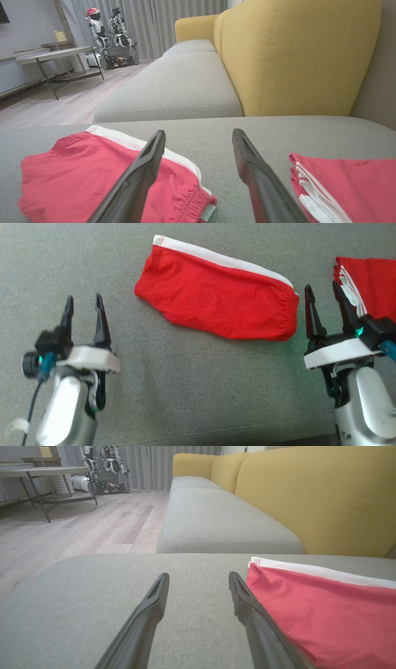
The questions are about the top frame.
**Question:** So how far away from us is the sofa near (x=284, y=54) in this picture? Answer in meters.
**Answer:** The depth is 0.424 meters.

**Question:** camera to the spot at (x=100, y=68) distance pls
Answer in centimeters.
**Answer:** Looks like 306.9 centimeters.

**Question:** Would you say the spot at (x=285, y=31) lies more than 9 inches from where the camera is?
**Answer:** Yes.

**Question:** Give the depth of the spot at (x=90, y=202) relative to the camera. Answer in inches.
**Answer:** Roughly 7.4 inches from the viewpoint.

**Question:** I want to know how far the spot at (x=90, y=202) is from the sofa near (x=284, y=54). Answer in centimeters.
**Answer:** Close to 48.8 centimeters.

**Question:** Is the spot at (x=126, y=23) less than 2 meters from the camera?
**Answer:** No.

